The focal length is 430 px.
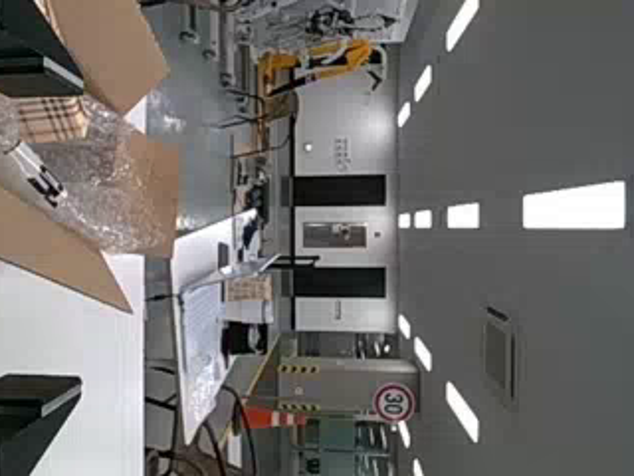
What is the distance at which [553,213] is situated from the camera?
10.460 ft

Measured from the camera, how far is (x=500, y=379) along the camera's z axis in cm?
415.0

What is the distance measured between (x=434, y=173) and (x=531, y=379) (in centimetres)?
400.4

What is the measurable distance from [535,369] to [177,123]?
3354 millimetres

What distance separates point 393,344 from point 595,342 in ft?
26.501

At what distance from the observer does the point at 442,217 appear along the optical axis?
6.469m

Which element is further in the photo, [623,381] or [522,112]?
[522,112]

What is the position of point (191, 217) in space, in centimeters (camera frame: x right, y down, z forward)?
(-103.4, -17.1, 344.1)

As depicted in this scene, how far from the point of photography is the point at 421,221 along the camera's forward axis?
791.7cm

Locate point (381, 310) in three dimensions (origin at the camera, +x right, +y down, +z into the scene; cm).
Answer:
(153.6, 176.0, 1059.9)

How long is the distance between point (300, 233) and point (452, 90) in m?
5.571

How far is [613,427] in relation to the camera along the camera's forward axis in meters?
2.582

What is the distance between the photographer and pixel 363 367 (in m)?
8.159

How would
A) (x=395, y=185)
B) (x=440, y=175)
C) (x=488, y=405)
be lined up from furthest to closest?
1. (x=395, y=185)
2. (x=440, y=175)
3. (x=488, y=405)

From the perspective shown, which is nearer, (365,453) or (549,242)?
(549,242)

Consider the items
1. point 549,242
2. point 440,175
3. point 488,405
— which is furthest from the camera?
point 440,175

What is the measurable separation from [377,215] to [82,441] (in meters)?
10.172

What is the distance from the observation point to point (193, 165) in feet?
11.320

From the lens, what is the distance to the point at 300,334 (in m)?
10.750

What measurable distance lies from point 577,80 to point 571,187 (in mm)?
709

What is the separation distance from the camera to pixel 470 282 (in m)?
5.154

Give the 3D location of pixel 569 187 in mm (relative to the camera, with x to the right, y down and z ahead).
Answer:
(1701, -344, 3034)
